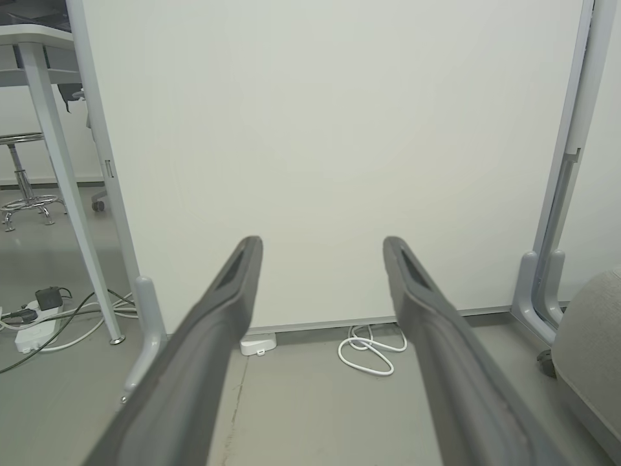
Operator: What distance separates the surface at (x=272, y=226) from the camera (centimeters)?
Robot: 72.8 cm or so.
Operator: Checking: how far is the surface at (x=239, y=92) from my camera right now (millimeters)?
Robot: Estimated at 619 mm.
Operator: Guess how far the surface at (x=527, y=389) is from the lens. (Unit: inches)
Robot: It's 26.8 in away.
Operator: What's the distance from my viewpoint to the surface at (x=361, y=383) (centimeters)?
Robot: The camera is 74.4 cm from the surface at (x=361, y=383).
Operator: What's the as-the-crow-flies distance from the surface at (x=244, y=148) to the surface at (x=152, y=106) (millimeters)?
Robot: Roughly 190 mm.
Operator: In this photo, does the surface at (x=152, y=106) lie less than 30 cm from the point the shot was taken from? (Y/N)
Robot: N.
